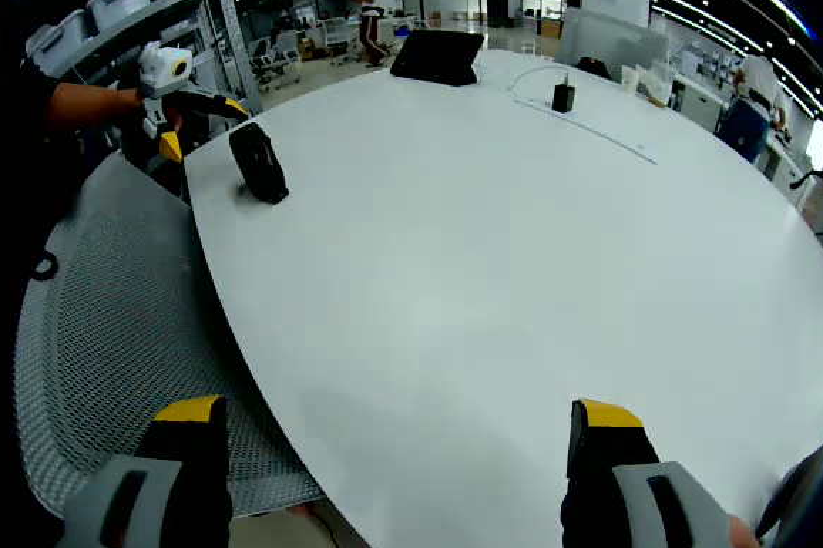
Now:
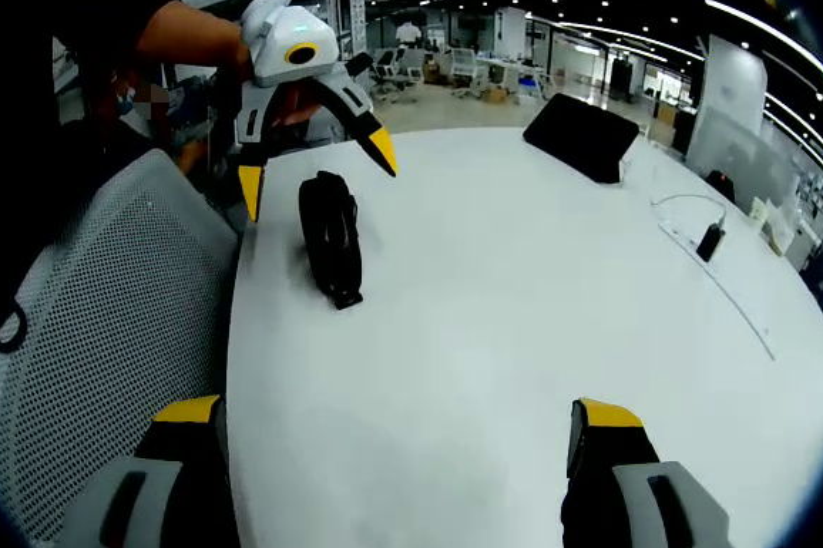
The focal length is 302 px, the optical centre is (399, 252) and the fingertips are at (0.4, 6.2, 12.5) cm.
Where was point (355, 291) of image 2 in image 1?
[283, 188]
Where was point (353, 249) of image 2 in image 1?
[276, 165]
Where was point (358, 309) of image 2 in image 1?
[289, 201]
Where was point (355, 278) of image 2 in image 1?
[281, 182]
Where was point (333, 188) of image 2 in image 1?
[253, 130]
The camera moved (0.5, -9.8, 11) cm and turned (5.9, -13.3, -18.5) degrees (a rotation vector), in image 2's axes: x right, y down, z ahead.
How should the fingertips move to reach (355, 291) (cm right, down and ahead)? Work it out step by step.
Same point in image 1: (283, 188)
Lens distortion: too large to triangulate
Depth by eye ≈ 25.2 cm
Right of the camera = (x - centre x) × depth / focal length = (355 - 399) × 25.2 / 302 = -3.7 cm
Down from the camera = (y - centre y) × depth / focal length = (291 - 252) × 25.2 / 302 = 3.3 cm
Offset = (right, down, depth) - fingertips = (-3.7, 3.3, 25.2) - (0.4, 6.2, 12.5) = (-4.1, -2.9, 12.7) cm
Between the fingers? no
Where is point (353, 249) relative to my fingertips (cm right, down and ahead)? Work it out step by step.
Same point in image 1: (276, 165)
Lens distortion: too large to triangulate
Depth by eye ≈ 25.1 cm
Right of the camera = (x - centre x) × depth / focal length = (353 - 399) × 25.1 / 302 = -3.8 cm
Down from the camera = (y - centre y) × depth / focal length = (249 - 252) × 25.1 / 302 = -0.2 cm
Offset = (right, down, depth) - fingertips = (-3.8, -0.2, 25.1) - (0.4, 6.2, 12.5) = (-4.2, -6.4, 12.6) cm
Between the fingers? no
